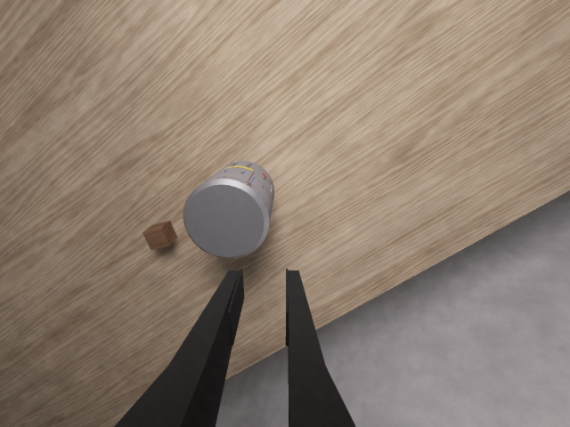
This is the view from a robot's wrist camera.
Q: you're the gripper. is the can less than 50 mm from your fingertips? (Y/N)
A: N.
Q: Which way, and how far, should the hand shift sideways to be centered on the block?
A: Looks like 144 mm to the left.
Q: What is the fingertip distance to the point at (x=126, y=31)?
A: Approximately 304 mm.
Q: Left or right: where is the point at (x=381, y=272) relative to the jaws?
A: I'm going with right.
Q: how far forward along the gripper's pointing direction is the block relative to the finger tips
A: 181 mm or so.
